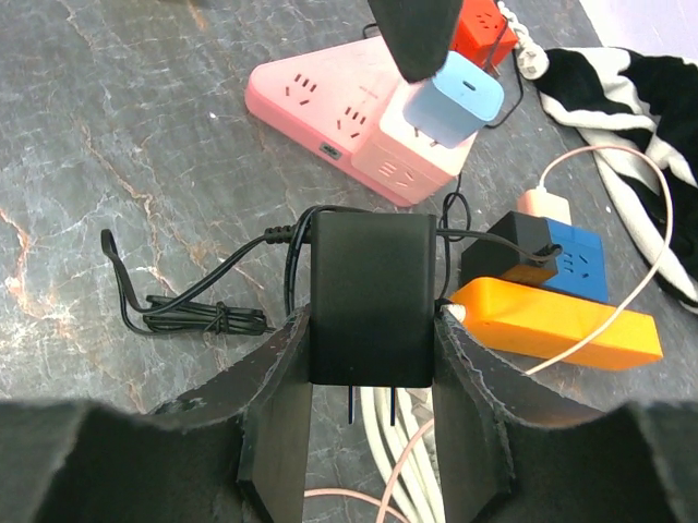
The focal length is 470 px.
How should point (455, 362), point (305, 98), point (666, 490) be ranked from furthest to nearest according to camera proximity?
1. point (305, 98)
2. point (455, 362)
3. point (666, 490)

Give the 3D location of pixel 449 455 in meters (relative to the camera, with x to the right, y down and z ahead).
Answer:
(0.021, 0.041, 0.097)

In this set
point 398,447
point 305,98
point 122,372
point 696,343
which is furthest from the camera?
point 696,343

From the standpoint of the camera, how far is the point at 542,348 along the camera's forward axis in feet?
1.062

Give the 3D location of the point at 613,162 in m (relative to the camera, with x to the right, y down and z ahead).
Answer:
(0.283, -0.106, 0.487)

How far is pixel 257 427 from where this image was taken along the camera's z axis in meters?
0.068

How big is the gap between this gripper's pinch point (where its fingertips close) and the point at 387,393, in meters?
0.158

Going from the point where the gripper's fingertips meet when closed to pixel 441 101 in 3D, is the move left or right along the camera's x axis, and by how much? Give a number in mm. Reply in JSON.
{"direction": "right", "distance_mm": 43}

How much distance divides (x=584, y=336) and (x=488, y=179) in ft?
0.567

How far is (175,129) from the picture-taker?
0.322 metres

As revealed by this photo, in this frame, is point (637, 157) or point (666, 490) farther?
point (637, 157)

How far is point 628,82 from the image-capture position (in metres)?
0.500

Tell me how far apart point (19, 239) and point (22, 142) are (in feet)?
0.201

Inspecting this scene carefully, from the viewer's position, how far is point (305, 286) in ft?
1.029

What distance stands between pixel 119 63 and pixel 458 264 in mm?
280

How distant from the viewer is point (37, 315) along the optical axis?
0.250 meters

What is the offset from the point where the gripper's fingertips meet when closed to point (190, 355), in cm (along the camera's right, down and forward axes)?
(-9.7, 3.6, 12.1)

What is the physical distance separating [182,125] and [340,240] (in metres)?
0.240

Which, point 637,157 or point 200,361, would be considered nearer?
point 200,361

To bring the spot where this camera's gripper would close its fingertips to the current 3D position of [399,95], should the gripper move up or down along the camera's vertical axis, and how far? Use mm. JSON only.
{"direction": "up", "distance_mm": 119}

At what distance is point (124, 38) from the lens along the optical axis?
334 millimetres

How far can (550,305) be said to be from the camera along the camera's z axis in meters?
0.309

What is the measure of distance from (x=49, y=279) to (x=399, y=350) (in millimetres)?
217

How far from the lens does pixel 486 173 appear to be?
1.401 feet

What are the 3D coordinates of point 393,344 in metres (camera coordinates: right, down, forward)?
(0.012, 0.023, 0.128)

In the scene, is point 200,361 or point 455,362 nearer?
point 455,362
